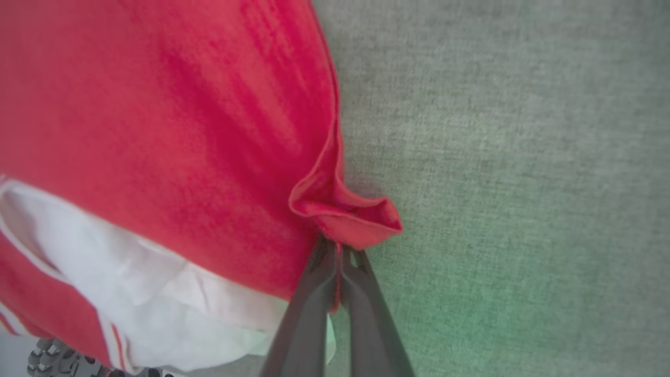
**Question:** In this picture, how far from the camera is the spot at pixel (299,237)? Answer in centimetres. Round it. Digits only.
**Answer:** 9

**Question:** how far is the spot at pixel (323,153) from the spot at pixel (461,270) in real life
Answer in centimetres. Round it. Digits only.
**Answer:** 6

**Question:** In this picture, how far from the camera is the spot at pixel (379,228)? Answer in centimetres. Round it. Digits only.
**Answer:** 8

